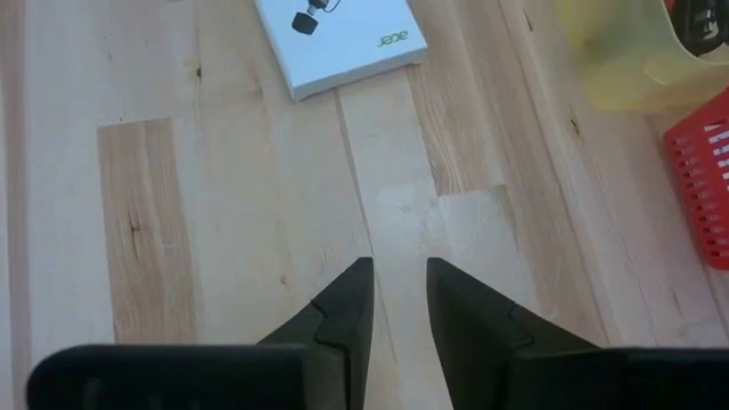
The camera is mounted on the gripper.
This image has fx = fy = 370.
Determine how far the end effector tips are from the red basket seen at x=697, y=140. approx 211 millimetres
